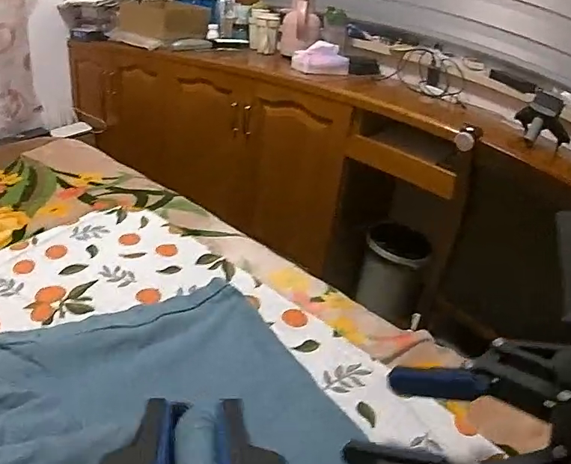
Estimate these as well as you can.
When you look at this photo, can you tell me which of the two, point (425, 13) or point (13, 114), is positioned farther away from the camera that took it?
point (13, 114)
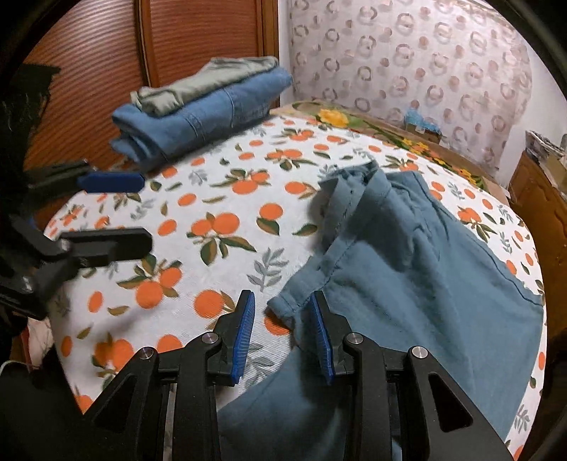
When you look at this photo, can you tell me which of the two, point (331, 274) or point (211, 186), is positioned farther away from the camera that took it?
point (211, 186)
